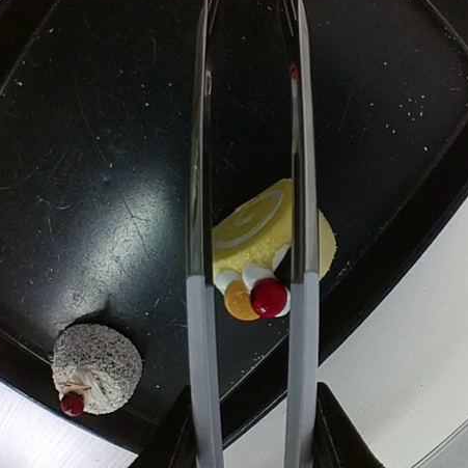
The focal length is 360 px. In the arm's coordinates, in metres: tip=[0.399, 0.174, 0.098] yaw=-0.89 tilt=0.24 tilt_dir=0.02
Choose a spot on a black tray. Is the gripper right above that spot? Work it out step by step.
Black tray: at (89, 177)
Spot straight below the gripper: (238, 317)
Gap right in the picture ~ -0.067 m
Gap up in the picture ~ 0.053 m
Picture right, in the arm's axes = (cos(yaw), sin(yaw)) = (cos(-0.89), sin(-0.89)) = (0.629, -0.777)
Picture up, in the arm's axes = (-sin(yaw), cos(yaw)) = (0.777, 0.629)
Move = gap right * picture right + gap up * picture up = -0.067 * (0.629, -0.777) + 0.053 * (0.777, 0.629) = (-0.001, 0.085) m
Goal = tip + move = (0.399, 0.174) + (-0.001, 0.085) = (0.398, 0.259) m
Length of the move = sqrt((-0.001)**2 + 0.085**2) = 0.085 m
Lined up (within 0.02 m)? 0.085 >= 0.02, so no
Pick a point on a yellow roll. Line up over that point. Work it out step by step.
Yellow roll: at (266, 235)
Spot straight below the gripper: (238, 317)
Gap right in the picture ~ 0.013 m
Gap up in the picture ~ 0.033 m
Picture right, in the arm's axes = (cos(yaw), sin(yaw)) = (cos(-0.89), sin(-0.89)) = (0.629, -0.777)
Picture up, in the arm's axes = (-sin(yaw), cos(yaw)) = (0.777, 0.629)
Move = gap right * picture right + gap up * picture up = 0.013 * (0.629, -0.777) + 0.033 * (0.777, 0.629) = (0.034, 0.011) m
Goal = tip + move = (0.399, 0.174) + (0.034, 0.011) = (0.433, 0.185) m
Length of the move = sqrt(0.034**2 + 0.011**2) = 0.036 m
Lined up before the move (within 0.02 m)? 0.036 >= 0.02, so no
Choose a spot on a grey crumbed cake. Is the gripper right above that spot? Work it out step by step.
Grey crumbed cake: at (94, 362)
Spot straight below the gripper: (238, 317)
Gap right in the picture ~ -0.075 m
Gap up in the picture ~ -0.041 m
Picture right, in the arm's axes = (cos(yaw), sin(yaw)) = (cos(-0.89), sin(-0.89)) = (0.629, -0.777)
Picture up, in the arm's axes = (-sin(yaw), cos(yaw)) = (0.777, 0.629)
Move = gap right * picture right + gap up * picture up = -0.075 * (0.629, -0.777) + (-0.041) * (0.777, 0.629) = (-0.079, 0.032) m
Goal = tip + move = (0.399, 0.174) + (-0.079, 0.032) = (0.320, 0.206) m
Length of the move = sqrt((-0.079)**2 + 0.032**2) = 0.085 m
Lined up (within 0.02 m)? 0.085 >= 0.02, so no
